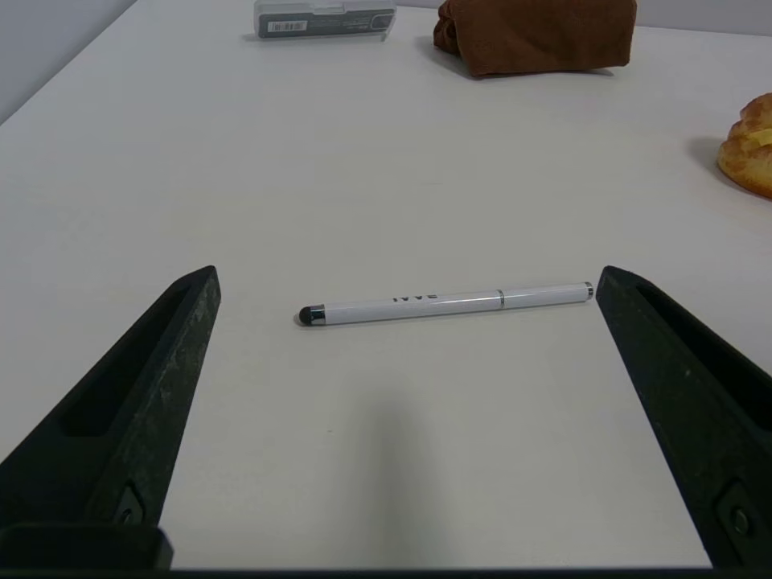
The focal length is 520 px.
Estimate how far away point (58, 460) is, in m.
0.07
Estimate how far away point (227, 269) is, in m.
0.25
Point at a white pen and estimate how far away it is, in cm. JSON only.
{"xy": [410, 306], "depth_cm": 23.5}
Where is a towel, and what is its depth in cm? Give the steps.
Location: (514, 37)
Edges: (433, 38), (631, 38)
Span in the image = 631 − 433 = 198 px
Actual span ≈ 16.5 cm
Depth = focal length × actual span ÷ span in the image = 520 × 16.5 ÷ 198 = 43.3 cm
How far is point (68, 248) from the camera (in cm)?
25.8
